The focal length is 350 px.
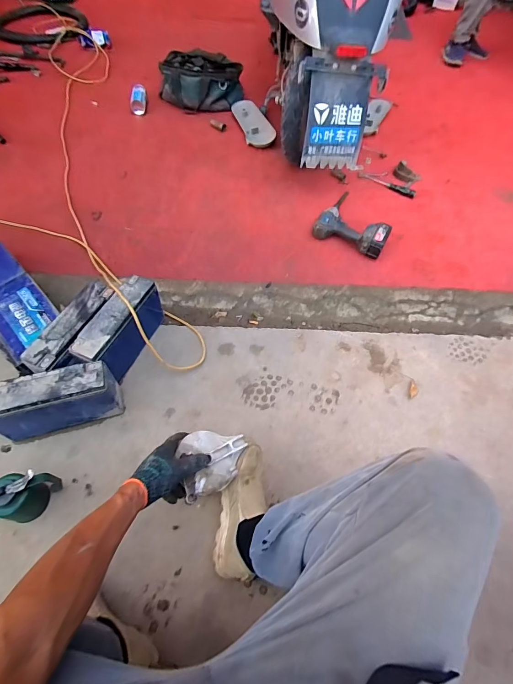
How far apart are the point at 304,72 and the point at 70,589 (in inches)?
53.56

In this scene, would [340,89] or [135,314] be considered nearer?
[135,314]

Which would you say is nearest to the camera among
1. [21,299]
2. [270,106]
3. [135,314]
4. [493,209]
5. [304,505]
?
[304,505]

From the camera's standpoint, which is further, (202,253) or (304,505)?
(202,253)

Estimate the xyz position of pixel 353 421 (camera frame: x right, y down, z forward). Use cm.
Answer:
(26.8, 22.1, 96.1)

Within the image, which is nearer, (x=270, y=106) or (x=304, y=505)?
(x=304, y=505)

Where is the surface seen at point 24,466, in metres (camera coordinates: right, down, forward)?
(-0.594, 0.318, 0.888)

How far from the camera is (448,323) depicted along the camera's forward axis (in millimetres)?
1162

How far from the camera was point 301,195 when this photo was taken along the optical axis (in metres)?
1.45

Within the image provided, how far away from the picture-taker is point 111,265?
1.15 metres

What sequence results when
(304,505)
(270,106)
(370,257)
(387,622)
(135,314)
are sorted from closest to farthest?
(387,622), (304,505), (135,314), (370,257), (270,106)

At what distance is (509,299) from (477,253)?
0.20m

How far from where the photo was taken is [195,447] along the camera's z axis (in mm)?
722

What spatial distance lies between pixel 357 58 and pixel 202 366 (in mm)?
1025

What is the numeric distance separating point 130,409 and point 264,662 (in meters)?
0.71

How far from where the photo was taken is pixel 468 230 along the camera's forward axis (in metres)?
1.32

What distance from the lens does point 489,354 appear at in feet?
3.60

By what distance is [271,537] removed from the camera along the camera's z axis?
0.61m

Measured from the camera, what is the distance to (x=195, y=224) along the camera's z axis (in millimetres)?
1224

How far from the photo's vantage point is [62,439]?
0.94 metres

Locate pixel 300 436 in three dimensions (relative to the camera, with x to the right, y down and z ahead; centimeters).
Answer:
(11.7, 25.3, 92.9)

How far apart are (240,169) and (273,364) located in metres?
0.90

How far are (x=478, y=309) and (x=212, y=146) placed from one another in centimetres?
127.2
